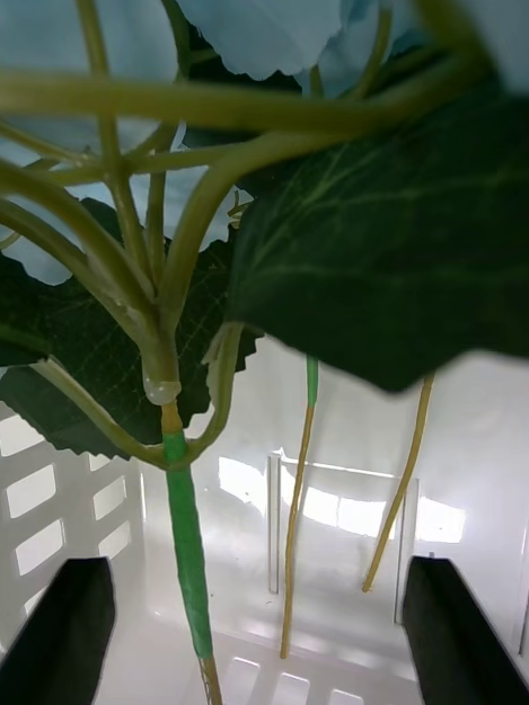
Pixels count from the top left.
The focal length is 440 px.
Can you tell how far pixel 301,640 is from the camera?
219 mm
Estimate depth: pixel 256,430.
204 mm
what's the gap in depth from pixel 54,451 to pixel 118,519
42 mm
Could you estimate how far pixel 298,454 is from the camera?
199 mm
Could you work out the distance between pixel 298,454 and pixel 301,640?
100 mm
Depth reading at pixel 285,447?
201 mm
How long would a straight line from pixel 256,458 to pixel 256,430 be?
14 mm
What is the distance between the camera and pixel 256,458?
207 mm
